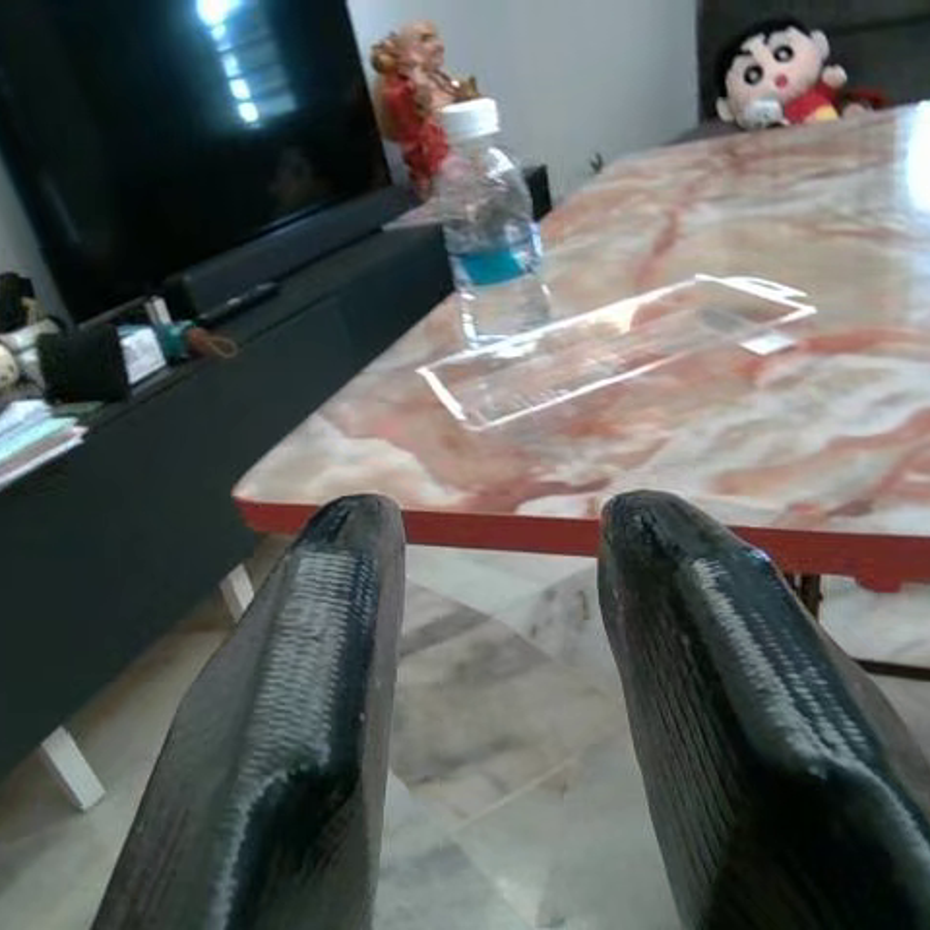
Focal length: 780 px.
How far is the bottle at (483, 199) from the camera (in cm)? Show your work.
Physical span ~ 12.7 cm
Edge pixels: (464, 103), (511, 333)
Span in pixels = sqrt((511 - 464)**2 + (333 - 103)**2) = 235 px
Depth = focal length * physical span / span in pixels = 780 * 12.7 / 235 = 42.2 cm
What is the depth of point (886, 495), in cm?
27.0
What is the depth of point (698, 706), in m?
0.07
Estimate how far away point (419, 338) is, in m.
0.54
